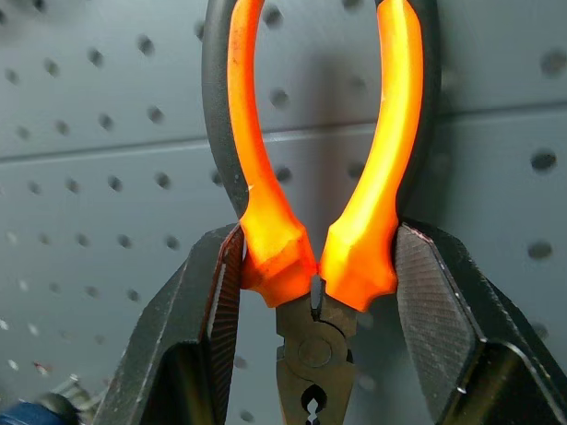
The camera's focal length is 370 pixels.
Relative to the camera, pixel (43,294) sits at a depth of 175 millimetres.
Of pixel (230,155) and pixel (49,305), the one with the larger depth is pixel (49,305).
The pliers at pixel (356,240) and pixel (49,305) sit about 166 millimetres from each other.
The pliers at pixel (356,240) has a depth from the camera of 83 millimetres.
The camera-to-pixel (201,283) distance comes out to 69 millimetres.
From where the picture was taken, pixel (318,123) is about 116 millimetres away.
